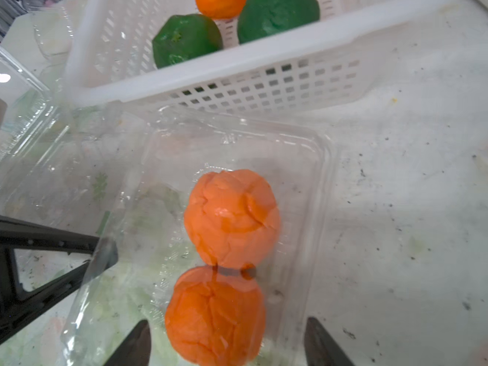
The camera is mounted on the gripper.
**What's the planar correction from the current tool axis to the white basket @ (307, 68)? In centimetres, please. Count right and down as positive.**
(+5.3, -8.0)

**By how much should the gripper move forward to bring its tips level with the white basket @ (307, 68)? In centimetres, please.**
11.8

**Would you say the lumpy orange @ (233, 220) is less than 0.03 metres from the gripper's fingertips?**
No.

